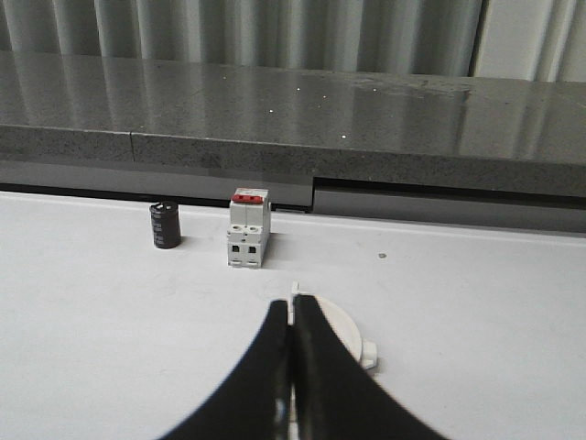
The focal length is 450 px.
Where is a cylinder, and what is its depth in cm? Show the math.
Position in the image: (165, 225)
Edges: (163, 201), (169, 249)
Size in the image = √((169 - 163)² + (249 - 201)²) = 48 px
Actual size ≈ 5.5 cm
Distance from the camera = focal length × actual size / size in the image = 450 × 5.5 / 48 = 51.6 cm
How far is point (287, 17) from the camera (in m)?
1.089
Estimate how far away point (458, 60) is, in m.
1.094
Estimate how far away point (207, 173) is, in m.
0.601
